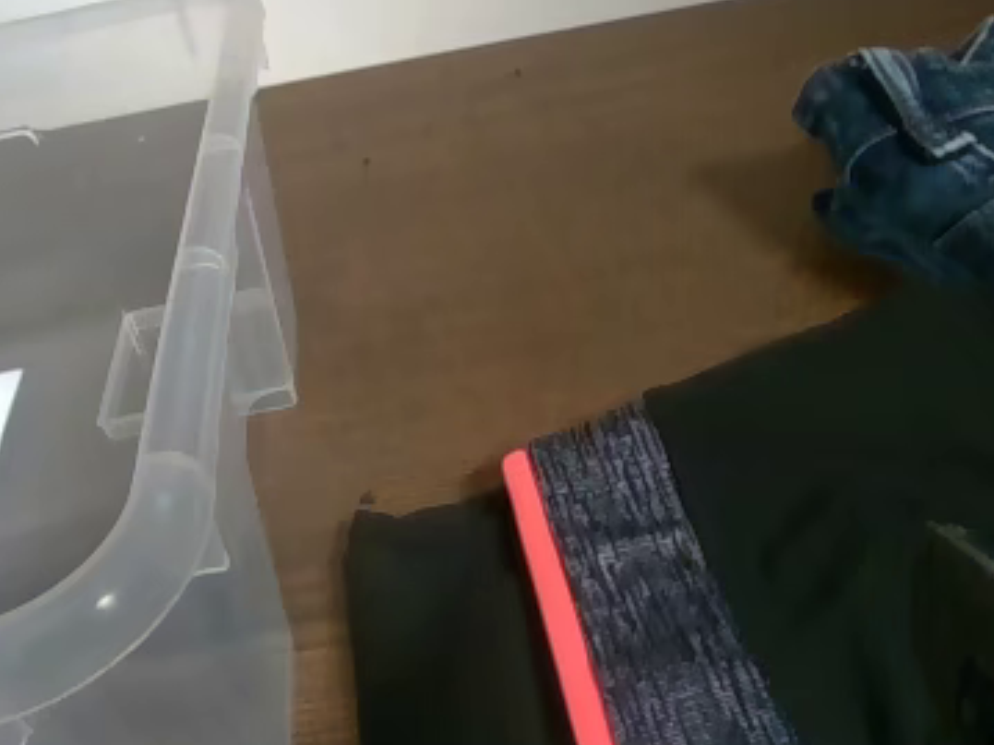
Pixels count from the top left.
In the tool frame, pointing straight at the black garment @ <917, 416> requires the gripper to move down.
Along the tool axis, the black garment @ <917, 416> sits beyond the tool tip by 12.7 cm.
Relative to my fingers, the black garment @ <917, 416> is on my right.
